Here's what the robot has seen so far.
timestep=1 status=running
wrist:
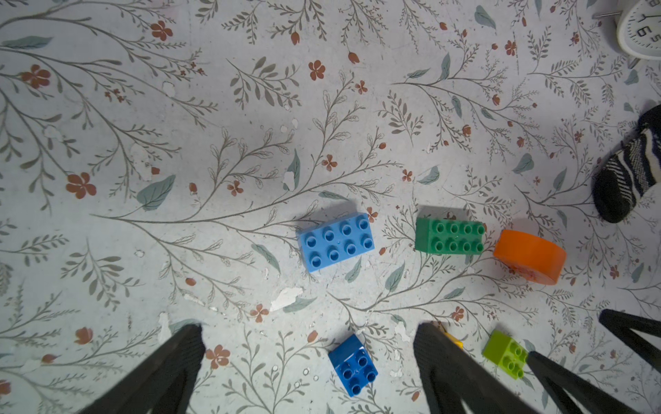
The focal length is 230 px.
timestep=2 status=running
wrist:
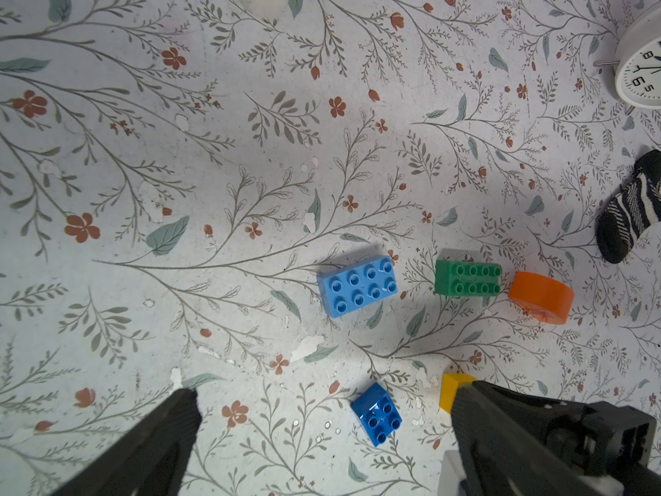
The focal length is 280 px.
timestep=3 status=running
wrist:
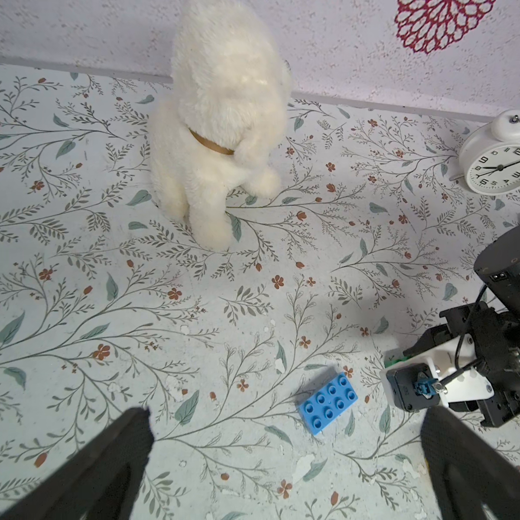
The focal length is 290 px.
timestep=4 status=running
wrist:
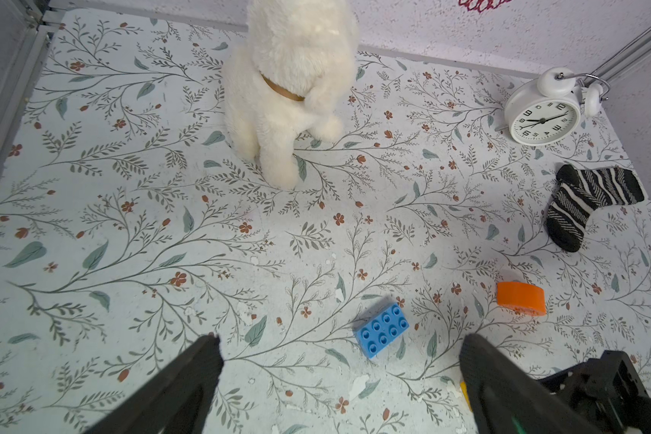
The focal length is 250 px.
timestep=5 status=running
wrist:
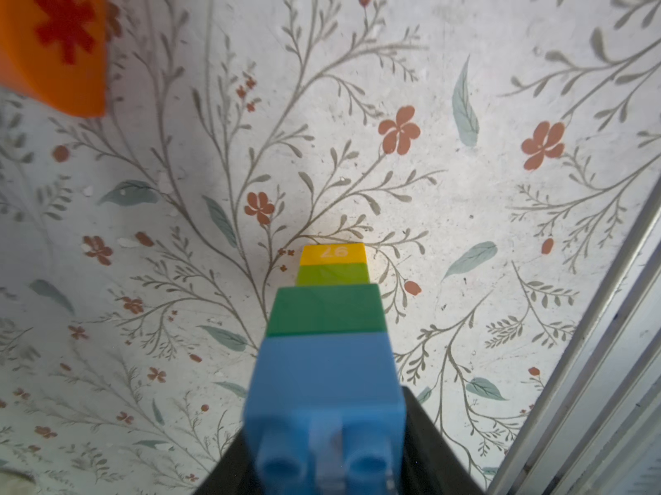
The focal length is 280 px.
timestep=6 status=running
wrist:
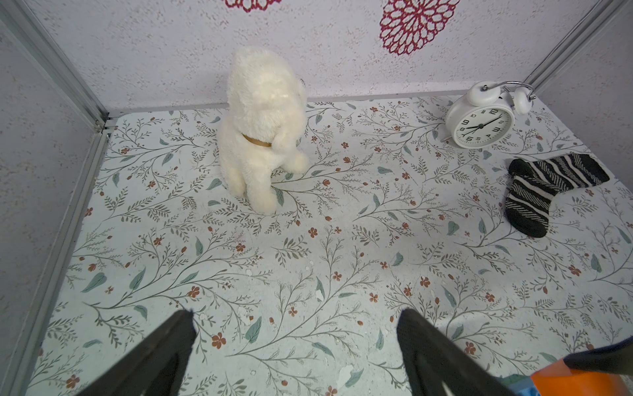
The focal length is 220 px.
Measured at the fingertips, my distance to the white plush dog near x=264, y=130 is 24 cm.
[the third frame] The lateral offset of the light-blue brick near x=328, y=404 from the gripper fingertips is 4 cm right.
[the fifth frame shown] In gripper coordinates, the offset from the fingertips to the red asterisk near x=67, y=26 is 9 cm left, 11 cm up and 5 cm forward.
